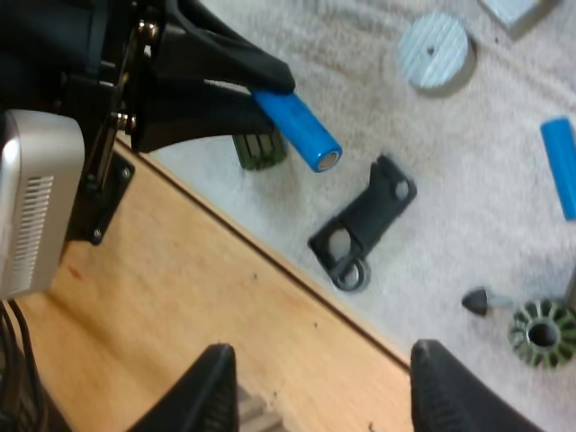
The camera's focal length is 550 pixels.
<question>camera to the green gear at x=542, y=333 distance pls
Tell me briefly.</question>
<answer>33.0 cm from the camera.</answer>
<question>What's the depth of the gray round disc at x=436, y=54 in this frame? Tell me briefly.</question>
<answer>I'd estimate 38.0 cm.</answer>
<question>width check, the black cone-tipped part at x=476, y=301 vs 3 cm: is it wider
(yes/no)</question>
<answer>No.</answer>
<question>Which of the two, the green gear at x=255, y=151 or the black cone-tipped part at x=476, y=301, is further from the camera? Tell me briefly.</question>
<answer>It's the green gear.</answer>
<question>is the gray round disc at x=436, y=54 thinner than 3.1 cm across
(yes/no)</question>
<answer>No.</answer>
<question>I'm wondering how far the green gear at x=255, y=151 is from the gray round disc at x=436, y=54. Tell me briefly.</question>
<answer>Roughly 15.4 cm.</answer>
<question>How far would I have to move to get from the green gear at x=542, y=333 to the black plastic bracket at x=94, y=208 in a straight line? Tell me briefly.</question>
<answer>Looks like 41.8 cm.</answer>
